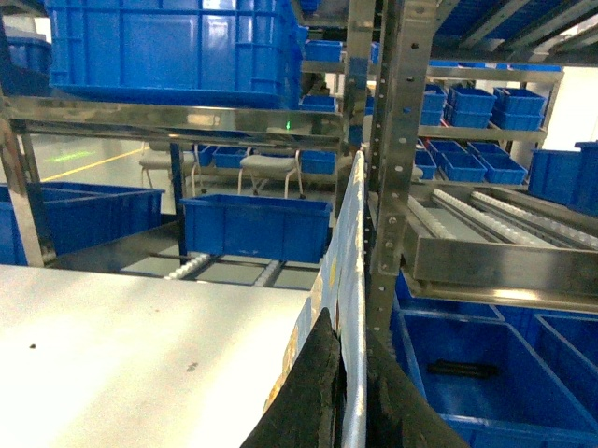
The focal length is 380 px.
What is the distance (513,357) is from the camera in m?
1.070

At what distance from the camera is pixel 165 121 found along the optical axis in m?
0.645

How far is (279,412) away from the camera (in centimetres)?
6.4

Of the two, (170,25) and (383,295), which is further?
(383,295)

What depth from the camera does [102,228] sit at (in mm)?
1130

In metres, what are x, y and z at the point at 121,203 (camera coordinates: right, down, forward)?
(-0.600, -0.097, 1.210)

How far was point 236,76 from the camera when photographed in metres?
0.621

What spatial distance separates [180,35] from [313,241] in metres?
0.689

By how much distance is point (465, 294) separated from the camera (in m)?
0.596

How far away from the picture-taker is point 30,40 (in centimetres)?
94.1

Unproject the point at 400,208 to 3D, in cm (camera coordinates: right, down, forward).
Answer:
(17.4, -4.5, 69.3)

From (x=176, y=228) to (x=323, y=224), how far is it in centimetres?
63.0

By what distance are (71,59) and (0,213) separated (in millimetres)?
465

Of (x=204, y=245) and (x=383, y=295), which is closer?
(x=383, y=295)

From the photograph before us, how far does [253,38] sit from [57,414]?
1.986 ft

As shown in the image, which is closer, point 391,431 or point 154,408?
point 391,431

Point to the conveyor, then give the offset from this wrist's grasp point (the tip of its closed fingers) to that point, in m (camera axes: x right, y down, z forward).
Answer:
(486,219), offset (0.431, -0.055, 0.814)

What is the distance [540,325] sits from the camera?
1171 mm
